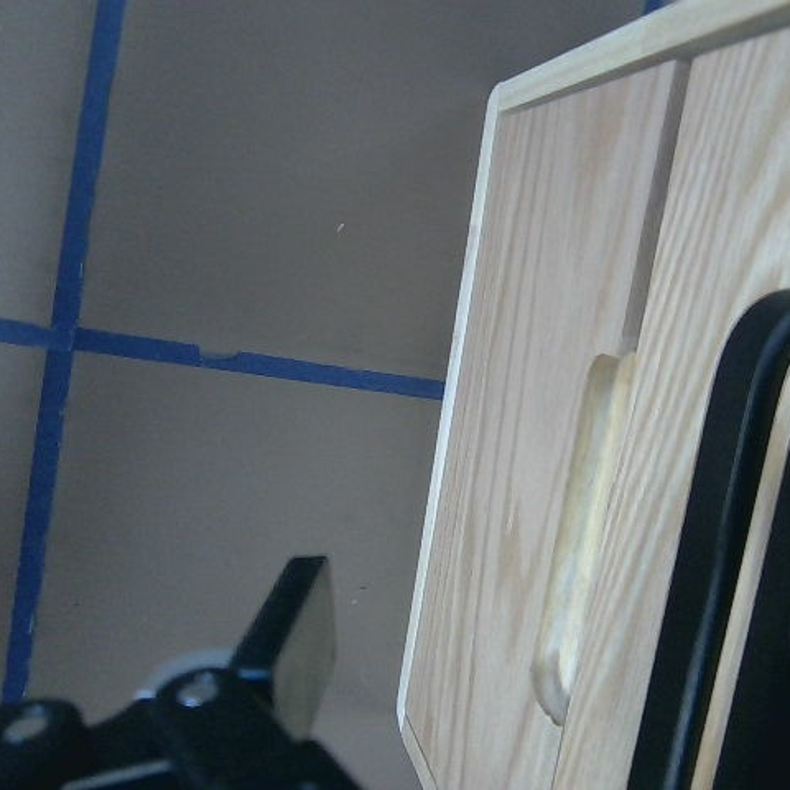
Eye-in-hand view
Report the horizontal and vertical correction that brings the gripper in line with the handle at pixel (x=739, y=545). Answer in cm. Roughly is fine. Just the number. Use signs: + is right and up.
3, 1
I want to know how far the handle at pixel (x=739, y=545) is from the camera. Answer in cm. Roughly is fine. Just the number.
14
